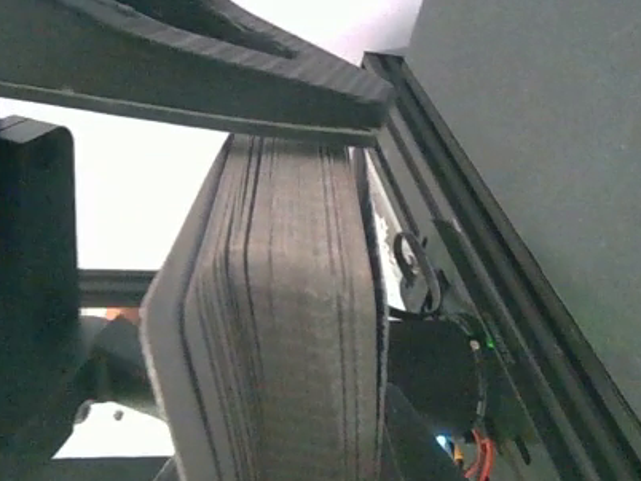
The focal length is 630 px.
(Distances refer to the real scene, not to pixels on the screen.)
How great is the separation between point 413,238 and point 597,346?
0.550 ft

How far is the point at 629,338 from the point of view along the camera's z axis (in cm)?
25.9

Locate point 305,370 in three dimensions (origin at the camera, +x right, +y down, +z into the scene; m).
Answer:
(-0.002, 0.013, 0.066)

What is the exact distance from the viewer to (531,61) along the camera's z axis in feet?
1.062

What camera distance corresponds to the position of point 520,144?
0.334m

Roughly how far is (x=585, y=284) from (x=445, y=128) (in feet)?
0.538

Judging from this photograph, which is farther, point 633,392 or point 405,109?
point 405,109

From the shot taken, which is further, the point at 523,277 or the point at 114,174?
the point at 114,174

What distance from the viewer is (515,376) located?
0.316 meters

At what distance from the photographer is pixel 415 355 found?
0.325m

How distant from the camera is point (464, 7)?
392mm

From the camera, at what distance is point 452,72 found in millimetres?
406

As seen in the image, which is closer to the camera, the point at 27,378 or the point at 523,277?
the point at 27,378

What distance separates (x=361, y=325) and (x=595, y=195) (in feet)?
0.808

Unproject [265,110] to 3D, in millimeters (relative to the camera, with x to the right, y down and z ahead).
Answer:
(-7, -17, 81)

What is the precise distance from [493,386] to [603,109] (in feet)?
0.483

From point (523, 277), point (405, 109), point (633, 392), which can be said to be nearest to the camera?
point (633, 392)

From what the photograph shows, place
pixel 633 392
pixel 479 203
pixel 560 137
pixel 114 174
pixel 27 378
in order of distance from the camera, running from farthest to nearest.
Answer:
pixel 114 174 > pixel 479 203 > pixel 560 137 > pixel 633 392 > pixel 27 378

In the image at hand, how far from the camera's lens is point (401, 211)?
18.25 inches

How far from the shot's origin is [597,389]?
276mm

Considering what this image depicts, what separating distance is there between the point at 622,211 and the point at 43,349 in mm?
228

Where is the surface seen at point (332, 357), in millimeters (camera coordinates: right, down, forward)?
(1, 12, 65)

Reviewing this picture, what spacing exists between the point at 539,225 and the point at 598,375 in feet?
0.254
